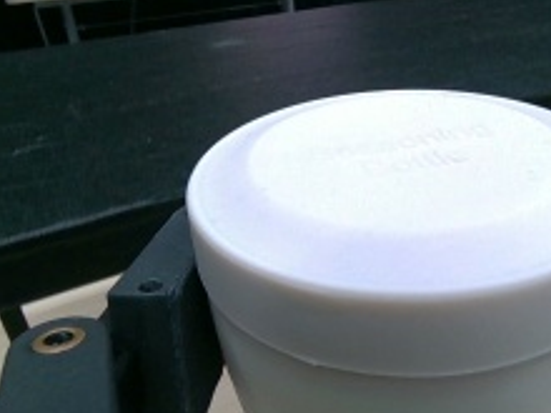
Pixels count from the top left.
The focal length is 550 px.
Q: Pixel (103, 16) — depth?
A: 1.624 m.
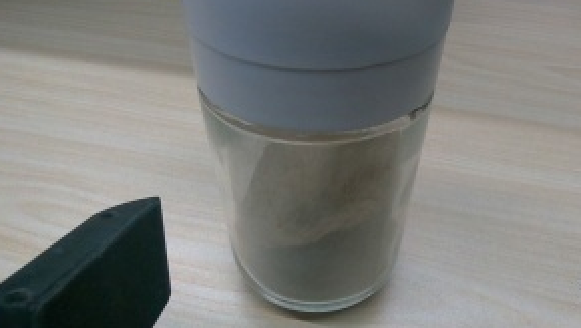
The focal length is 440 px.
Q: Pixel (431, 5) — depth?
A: 0.080 m.
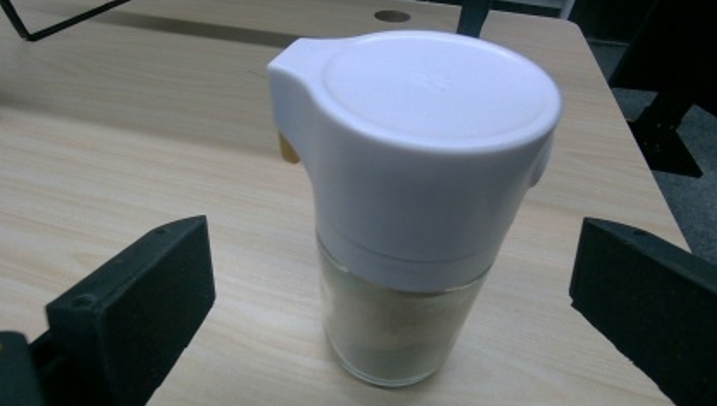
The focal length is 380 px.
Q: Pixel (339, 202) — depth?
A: 0.092 m.
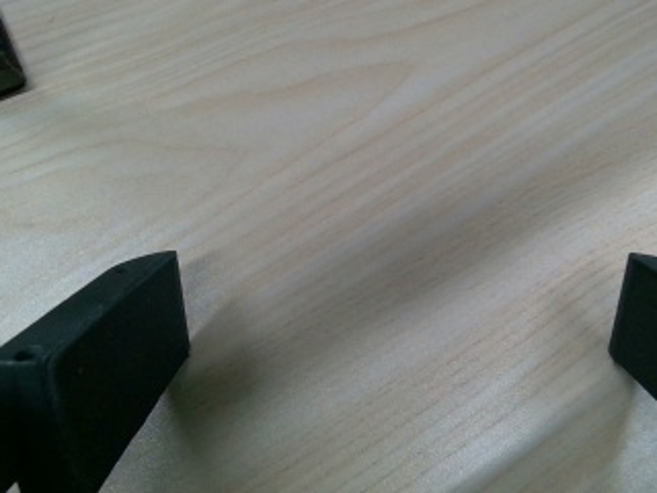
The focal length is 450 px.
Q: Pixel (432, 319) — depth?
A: 0.140 m.
